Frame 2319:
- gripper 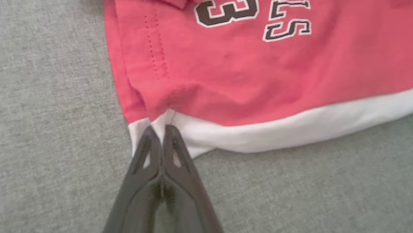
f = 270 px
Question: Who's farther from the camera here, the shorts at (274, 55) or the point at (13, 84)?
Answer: the shorts at (274, 55)

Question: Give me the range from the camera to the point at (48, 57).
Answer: about 10.3 centimeters

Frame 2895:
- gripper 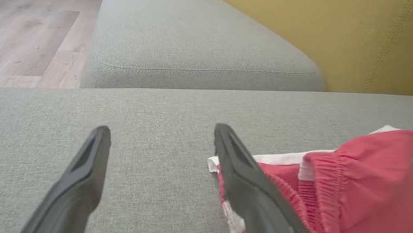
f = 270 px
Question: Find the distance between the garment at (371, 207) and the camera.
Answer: about 18.0 centimeters

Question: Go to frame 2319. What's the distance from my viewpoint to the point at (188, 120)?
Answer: about 10.8 centimeters

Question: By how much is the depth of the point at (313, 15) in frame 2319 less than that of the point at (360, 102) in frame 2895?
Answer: 29.8 centimeters

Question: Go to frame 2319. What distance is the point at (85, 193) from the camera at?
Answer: about 8.8 centimeters

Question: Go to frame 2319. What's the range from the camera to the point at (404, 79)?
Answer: about 15.7 centimeters

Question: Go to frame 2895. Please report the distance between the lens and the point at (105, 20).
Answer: about 72.1 centimeters

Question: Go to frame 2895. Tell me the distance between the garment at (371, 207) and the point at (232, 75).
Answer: about 42.8 centimeters

